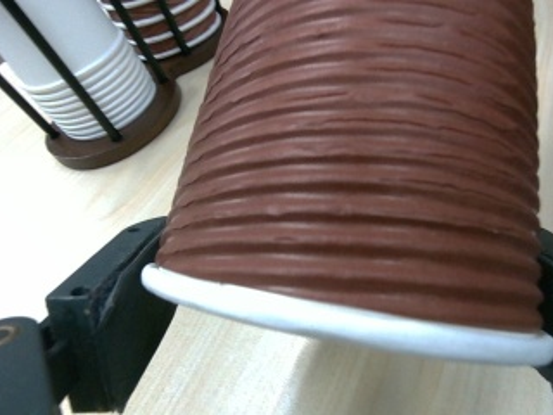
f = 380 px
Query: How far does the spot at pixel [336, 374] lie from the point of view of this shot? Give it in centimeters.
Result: The spot at pixel [336, 374] sits about 13.6 cm away.
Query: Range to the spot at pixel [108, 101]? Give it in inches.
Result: It's about 9.7 in away.
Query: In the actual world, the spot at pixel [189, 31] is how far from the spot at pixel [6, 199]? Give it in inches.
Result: Best guess: 7.2 in.
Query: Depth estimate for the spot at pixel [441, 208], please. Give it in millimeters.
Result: It's 53 mm away.
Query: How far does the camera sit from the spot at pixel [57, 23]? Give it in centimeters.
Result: I'd estimate 21.5 cm.
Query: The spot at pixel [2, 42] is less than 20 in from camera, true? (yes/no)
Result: yes
